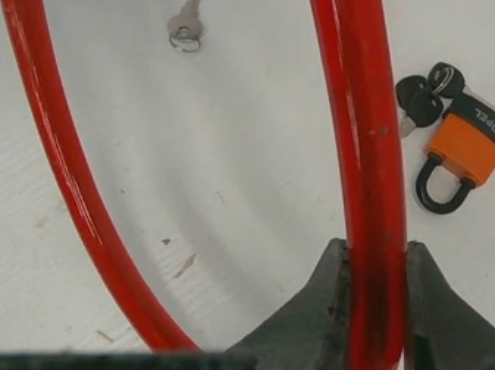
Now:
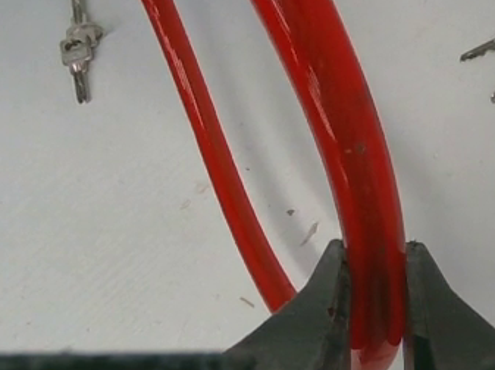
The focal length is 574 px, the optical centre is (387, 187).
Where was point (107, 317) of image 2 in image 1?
out of view
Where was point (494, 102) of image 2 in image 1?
hidden
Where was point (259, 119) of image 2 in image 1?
[140, 141]
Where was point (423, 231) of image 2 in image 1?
[304, 271]
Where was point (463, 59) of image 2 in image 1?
hidden
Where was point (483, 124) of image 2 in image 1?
hidden
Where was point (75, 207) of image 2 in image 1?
out of view
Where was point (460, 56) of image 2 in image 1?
hidden
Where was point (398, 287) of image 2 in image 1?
on the gripper
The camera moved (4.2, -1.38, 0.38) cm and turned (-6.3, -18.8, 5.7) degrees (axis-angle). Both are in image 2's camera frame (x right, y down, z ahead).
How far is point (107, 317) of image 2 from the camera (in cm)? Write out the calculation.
Match in image 1: out of view, so can't triangulate
Depth by eye ~ 31.5 cm
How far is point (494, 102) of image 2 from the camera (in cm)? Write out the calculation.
Match in image 1: hidden, so can't triangulate
Depth by eye ~ 32.1 cm
